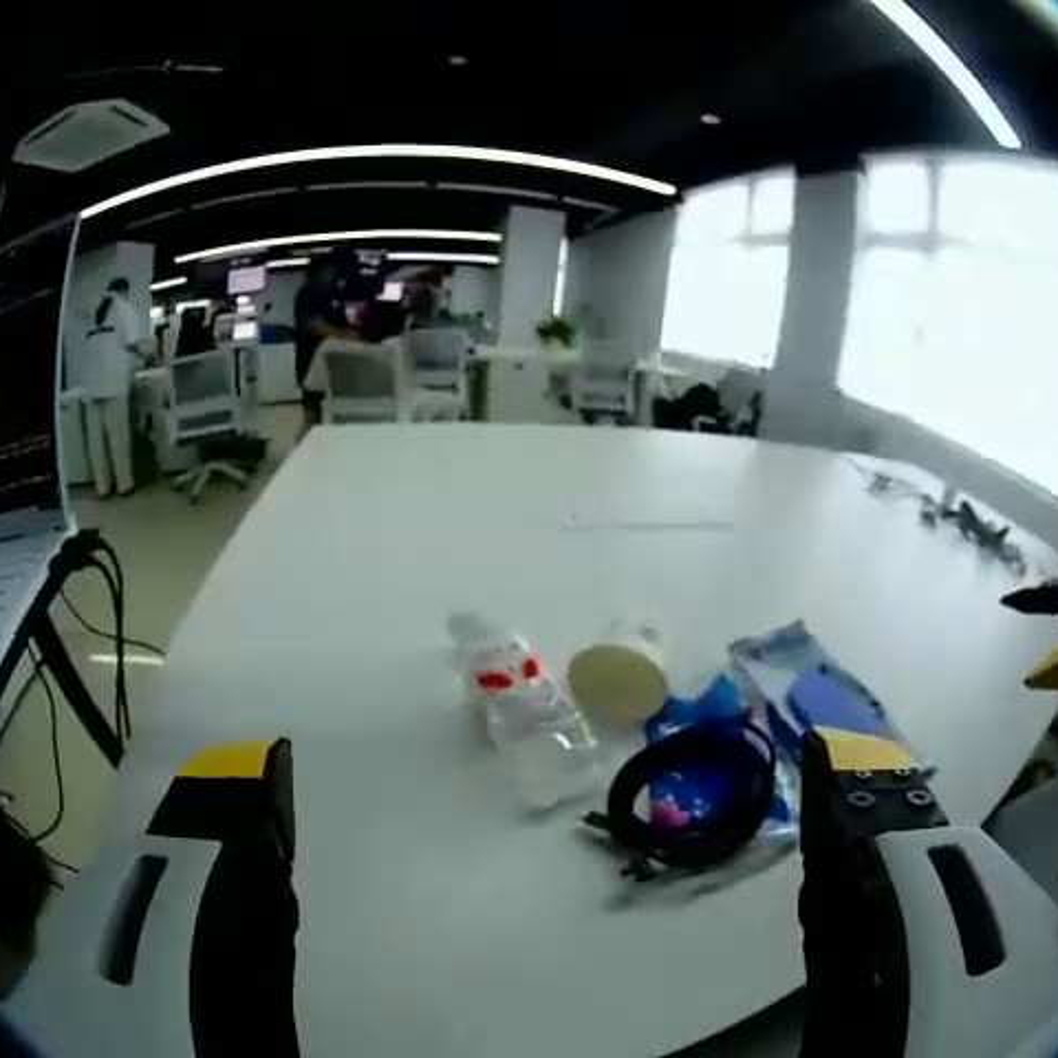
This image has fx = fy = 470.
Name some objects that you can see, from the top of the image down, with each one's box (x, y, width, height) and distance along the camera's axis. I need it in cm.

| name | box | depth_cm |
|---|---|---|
| green potted plant | [536, 315, 44, 33] | 353.1 |
| office chair | [401, 328, 68, 91] | 281.8 |
| office chair | [571, 344, 68, 81] | 335.8 |
| office chair | [168, 348, 81, 155] | 212.8 |
| office chair | [716, 368, 49, 68] | 274.7 |
| clear plastic bottle | [447, 613, 155, 196] | 28.5 |
| paper cup | [566, 617, 102, 110] | 32.1 |
| blue plastic packet | [732, 622, 192, 149] | 37.7 |
| black coiled cable | [586, 719, 190, 160] | 27.2 |

